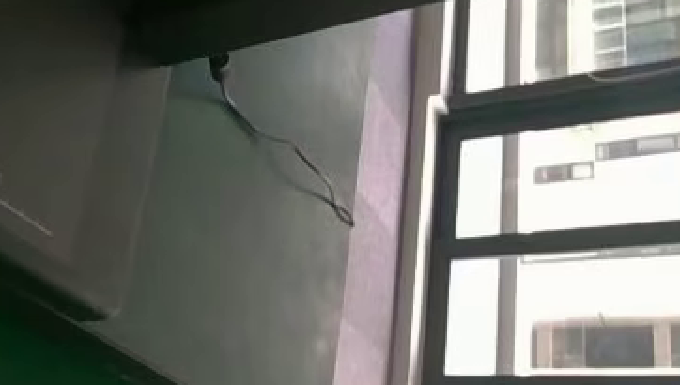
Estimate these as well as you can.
For this image, determine the depth of the surface at (635, 213). Round it.
Answer: 2.5 m
Please determine how far apart the surface at (378, 265) and the surface at (504, 350) are. Round it.
Answer: 0.5 m
Along the viewing direction, how far away is the surface at (558, 344)? Round it.
Answer: 2.5 m
